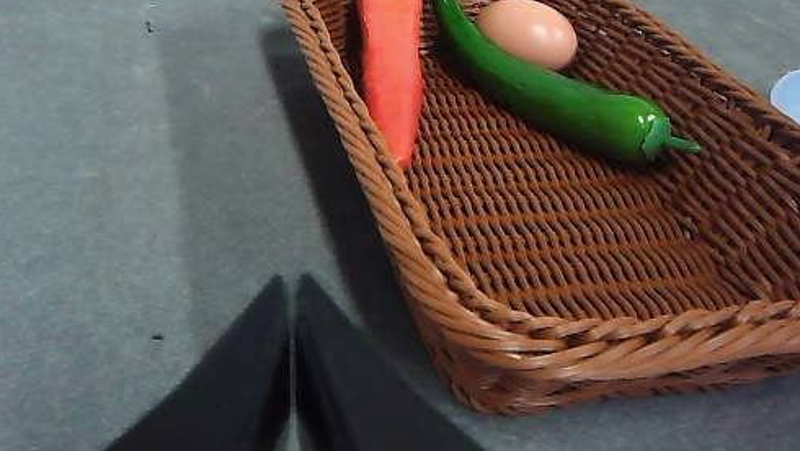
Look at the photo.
[request] Would sliding the red-orange carrot a little rightward in the image bring it nearer to the egg located at (526, 31)?
[A] no [B] yes
[reply] [B]
[request] An arrow in the image starts at the egg located at (526, 31) and ends at the red-orange carrot. Ignoring vertical movement, which way does it point, right or left?
[A] left [B] right
[reply] [A]
[request] If someone blew on the wicker basket located at (526, 231) from the side facing the middle of the photo, which way would it drift in the image, left or right?
[A] left [B] right
[reply] [B]
